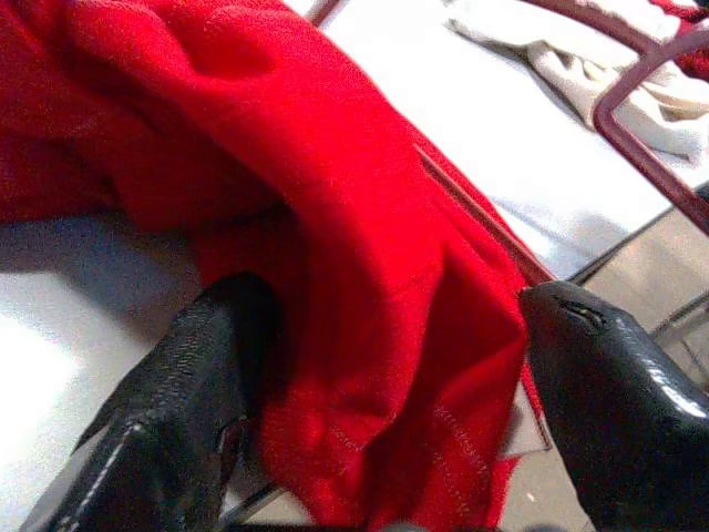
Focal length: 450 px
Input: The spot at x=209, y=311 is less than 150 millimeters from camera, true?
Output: yes
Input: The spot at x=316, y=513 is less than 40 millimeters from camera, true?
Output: no
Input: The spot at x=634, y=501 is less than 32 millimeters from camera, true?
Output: no
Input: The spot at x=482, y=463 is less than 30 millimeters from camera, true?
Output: no
